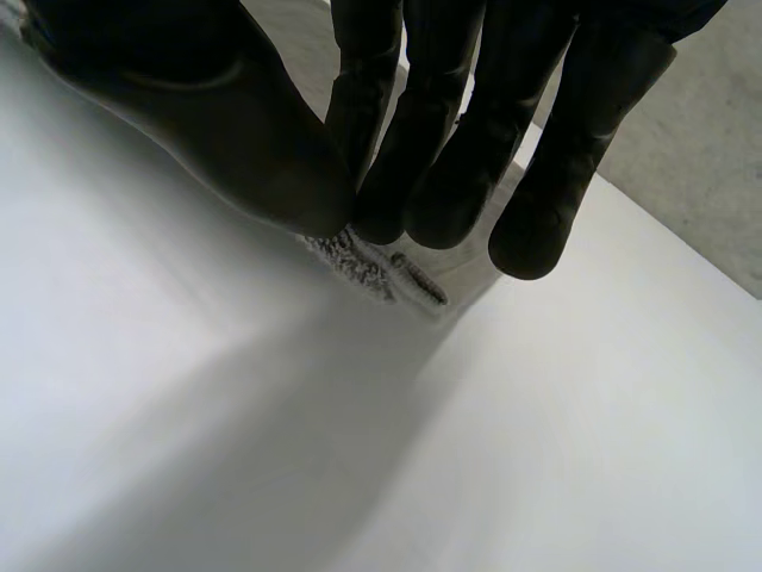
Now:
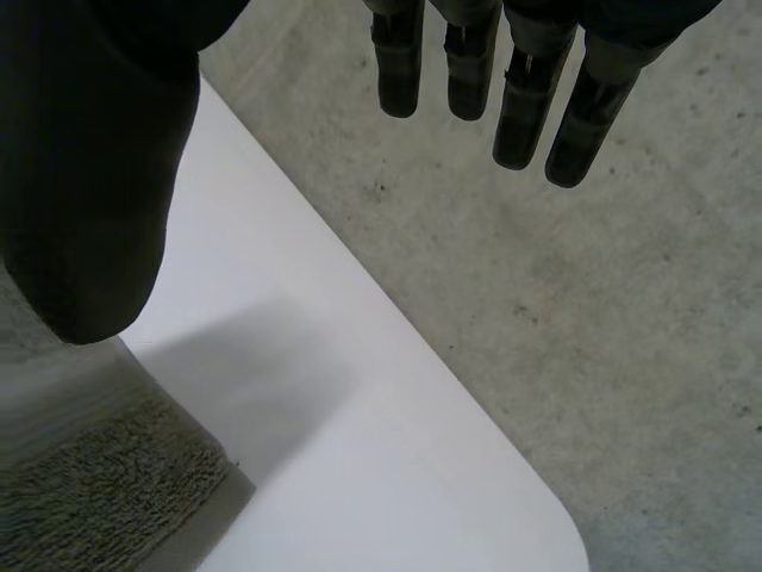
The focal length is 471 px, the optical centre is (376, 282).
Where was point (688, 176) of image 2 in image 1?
out of view
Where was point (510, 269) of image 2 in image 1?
[748, 134]
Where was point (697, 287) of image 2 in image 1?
out of view
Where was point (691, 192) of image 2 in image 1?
out of view
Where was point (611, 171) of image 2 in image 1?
out of view
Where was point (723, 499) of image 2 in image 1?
out of view
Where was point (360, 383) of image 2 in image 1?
[611, 255]
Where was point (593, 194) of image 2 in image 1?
out of view
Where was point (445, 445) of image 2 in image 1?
[697, 302]
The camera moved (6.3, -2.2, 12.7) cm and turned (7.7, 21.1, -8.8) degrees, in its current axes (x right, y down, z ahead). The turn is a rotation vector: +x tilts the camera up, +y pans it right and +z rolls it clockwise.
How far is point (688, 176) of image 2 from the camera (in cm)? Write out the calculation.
Same point in image 1: out of view, so can't triangulate
Estimated depth ≈ 43.2 cm
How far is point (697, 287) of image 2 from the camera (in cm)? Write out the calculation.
Same point in image 1: out of view, so can't triangulate
Estimated depth ≈ 44.8 cm
